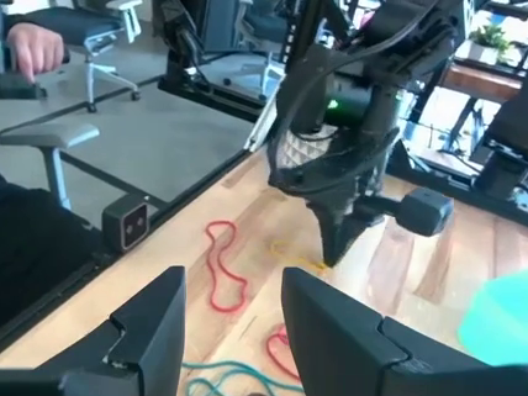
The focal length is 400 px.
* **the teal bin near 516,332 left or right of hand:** right
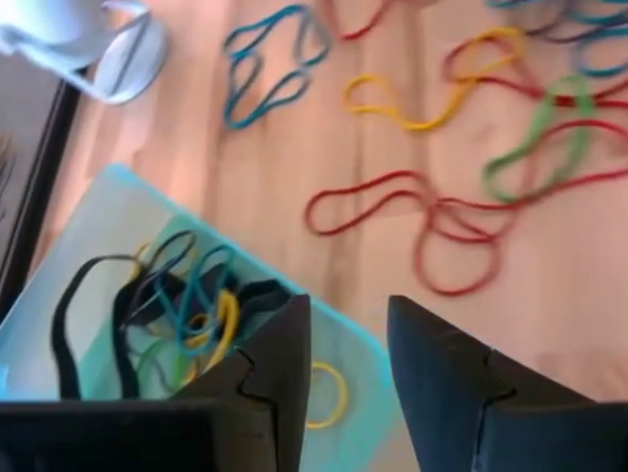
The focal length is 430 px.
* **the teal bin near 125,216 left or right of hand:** left
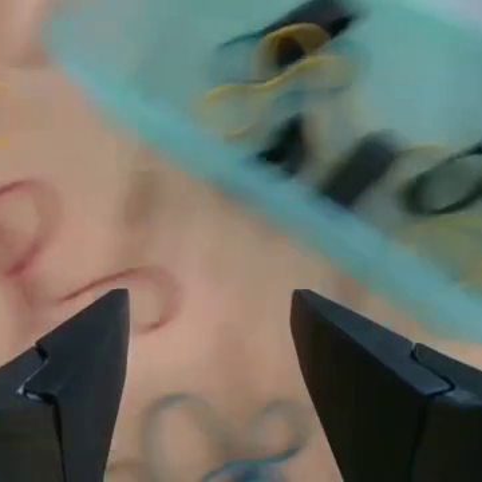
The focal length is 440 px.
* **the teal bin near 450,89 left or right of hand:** right
